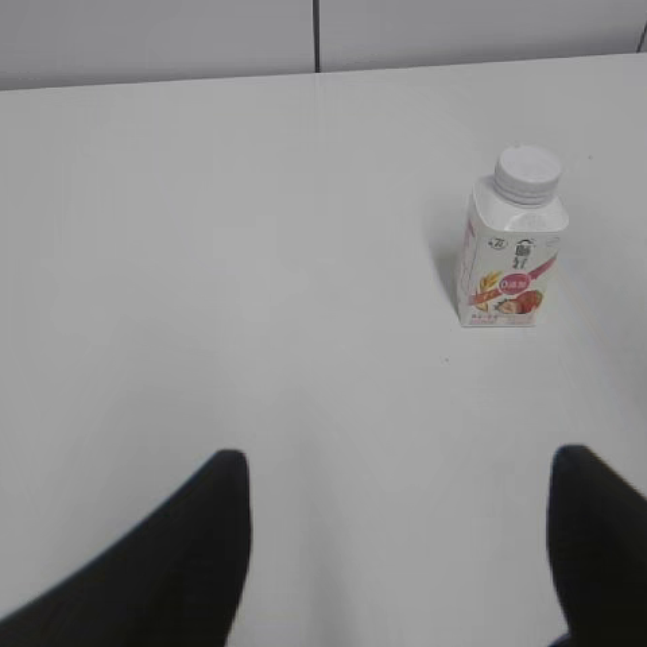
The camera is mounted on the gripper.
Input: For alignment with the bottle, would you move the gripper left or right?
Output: right
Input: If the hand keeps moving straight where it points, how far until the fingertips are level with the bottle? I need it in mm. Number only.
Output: 279
